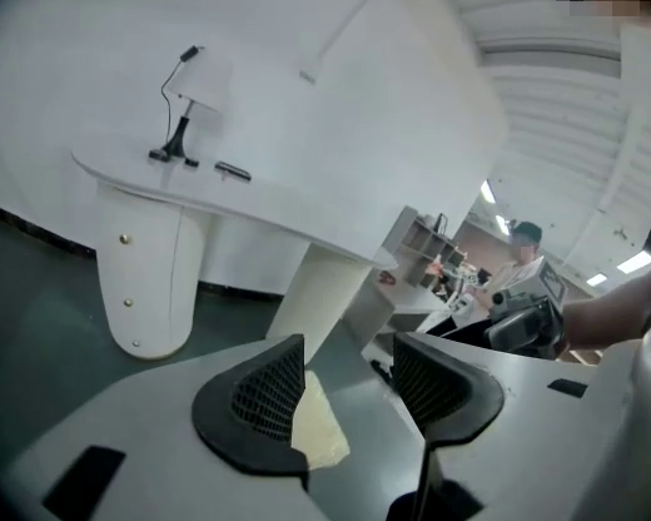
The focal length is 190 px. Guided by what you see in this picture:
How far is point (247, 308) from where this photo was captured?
1.107 m

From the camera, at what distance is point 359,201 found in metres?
1.091

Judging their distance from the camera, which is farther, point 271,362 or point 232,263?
point 232,263

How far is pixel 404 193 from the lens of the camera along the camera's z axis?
117.8cm

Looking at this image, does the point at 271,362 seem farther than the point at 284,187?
No

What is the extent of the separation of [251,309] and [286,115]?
3.498ft

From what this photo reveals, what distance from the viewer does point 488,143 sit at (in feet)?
3.908

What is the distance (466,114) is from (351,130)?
104.1 centimetres

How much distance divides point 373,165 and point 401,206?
1.258ft

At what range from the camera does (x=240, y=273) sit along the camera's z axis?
1086 millimetres

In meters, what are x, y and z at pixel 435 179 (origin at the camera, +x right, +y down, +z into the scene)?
(0.822, -0.604, 1.204)

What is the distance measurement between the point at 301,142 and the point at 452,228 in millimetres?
1600

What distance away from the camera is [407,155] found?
1.026 metres

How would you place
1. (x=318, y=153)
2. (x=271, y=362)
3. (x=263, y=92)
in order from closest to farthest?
(x=271, y=362), (x=263, y=92), (x=318, y=153)

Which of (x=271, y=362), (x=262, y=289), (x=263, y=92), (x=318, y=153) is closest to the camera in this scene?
(x=271, y=362)

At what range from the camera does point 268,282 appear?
46.74 inches

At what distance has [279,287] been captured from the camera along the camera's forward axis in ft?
4.059

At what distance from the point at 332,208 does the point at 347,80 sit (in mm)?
682

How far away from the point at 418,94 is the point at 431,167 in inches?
20.03

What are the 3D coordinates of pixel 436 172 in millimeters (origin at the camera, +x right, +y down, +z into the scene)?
(817, -650, 1168)

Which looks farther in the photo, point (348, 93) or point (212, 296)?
point (212, 296)

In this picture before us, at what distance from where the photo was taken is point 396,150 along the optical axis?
38.65 inches

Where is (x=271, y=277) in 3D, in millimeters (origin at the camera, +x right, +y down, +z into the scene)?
(-341, 108, 1174)
